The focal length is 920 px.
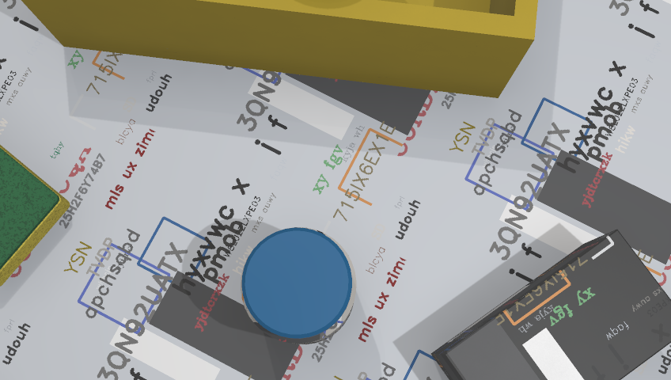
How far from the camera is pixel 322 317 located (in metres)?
0.493

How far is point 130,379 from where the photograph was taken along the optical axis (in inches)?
23.47

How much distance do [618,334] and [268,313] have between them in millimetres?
199

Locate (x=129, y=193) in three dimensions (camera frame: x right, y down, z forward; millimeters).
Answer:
(-138, 2, 617)

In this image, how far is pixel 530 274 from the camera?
60.6 centimetres

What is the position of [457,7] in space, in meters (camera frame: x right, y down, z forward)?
(0.084, -0.126, 0.634)

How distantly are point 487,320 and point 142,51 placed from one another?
0.289 metres

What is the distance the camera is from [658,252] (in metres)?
0.608

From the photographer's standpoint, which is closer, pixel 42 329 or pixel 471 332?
pixel 471 332

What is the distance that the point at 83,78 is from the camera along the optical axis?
2.069 feet

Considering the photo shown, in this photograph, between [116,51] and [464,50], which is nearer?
[464,50]

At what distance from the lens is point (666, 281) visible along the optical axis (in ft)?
1.983

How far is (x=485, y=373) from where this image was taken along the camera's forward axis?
519 mm

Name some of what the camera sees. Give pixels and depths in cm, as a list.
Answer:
- jar [298,286]: 49.6 cm

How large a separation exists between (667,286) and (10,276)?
0.432 meters

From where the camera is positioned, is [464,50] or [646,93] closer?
[464,50]

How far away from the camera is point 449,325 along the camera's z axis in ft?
1.970

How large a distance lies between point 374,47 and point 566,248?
18.7 cm
